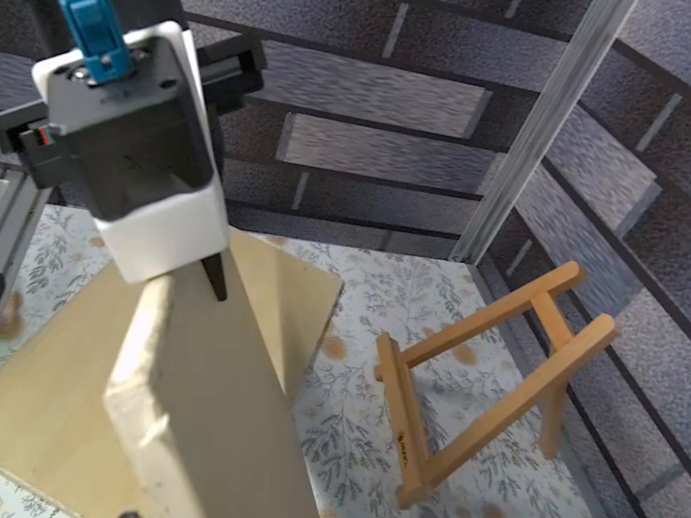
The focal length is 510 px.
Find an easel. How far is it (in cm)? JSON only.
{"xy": [545, 387], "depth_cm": 47.6}
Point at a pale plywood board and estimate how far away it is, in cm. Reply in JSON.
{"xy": [31, 423], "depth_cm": 51.1}
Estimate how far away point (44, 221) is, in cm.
73.1
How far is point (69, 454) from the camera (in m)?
0.50
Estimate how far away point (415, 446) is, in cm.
54.4
